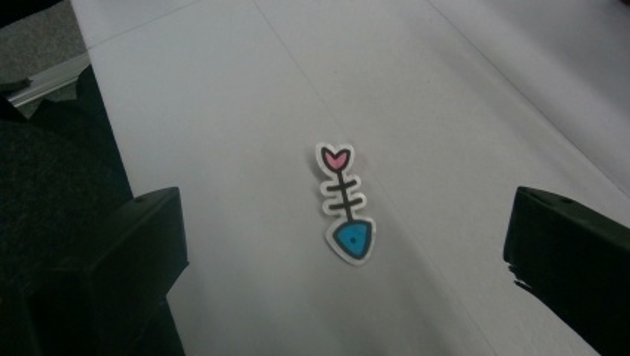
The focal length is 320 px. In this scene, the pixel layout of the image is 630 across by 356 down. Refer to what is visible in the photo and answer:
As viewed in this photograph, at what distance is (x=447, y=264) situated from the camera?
138mm

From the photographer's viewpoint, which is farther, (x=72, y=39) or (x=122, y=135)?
(x=72, y=39)

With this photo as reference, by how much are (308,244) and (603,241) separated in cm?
10.3

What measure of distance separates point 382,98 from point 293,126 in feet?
0.163

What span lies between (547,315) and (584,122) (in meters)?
0.097

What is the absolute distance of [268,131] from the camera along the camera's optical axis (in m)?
0.169

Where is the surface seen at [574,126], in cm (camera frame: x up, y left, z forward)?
(2.5, -12.8, 15.8)

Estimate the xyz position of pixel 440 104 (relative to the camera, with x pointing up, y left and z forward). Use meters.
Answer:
(0.038, -0.066, 0.168)

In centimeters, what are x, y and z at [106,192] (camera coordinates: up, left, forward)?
(-0.8, 11.3, 17.4)

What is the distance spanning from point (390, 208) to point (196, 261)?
91 mm

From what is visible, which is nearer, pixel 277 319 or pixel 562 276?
pixel 562 276

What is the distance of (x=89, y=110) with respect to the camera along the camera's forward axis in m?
0.240

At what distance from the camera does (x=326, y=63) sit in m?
0.184

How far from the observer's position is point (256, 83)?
7.15 inches

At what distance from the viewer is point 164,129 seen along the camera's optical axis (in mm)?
174

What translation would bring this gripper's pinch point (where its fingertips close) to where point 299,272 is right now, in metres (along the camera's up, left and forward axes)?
(-0.035, 0.015, 0.029)

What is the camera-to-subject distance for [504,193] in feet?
0.484

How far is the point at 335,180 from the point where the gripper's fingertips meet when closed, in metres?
0.041

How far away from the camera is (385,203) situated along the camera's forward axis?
0.492 feet

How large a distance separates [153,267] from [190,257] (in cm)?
7.9

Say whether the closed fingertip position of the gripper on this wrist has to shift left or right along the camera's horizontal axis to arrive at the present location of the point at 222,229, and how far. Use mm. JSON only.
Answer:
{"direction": "left", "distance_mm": 52}

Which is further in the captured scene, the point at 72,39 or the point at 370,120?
the point at 72,39

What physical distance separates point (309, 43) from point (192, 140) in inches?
3.45

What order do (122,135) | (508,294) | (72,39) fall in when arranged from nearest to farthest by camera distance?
(508,294) < (122,135) < (72,39)

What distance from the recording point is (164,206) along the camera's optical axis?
0.078m

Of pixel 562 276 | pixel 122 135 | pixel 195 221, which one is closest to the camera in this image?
pixel 562 276

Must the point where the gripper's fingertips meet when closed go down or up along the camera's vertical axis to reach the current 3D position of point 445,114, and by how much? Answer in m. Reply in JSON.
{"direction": "up", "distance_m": 0.039}
